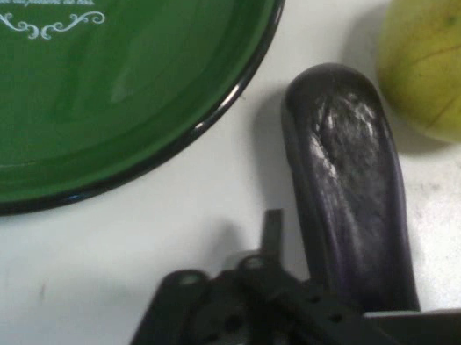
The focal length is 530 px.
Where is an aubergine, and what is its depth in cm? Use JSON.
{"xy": [342, 157], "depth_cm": 20.0}
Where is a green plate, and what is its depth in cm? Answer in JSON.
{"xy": [137, 30], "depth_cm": 23.2}
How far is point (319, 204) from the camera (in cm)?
19.6
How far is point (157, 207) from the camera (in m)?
0.218
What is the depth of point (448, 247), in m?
0.231
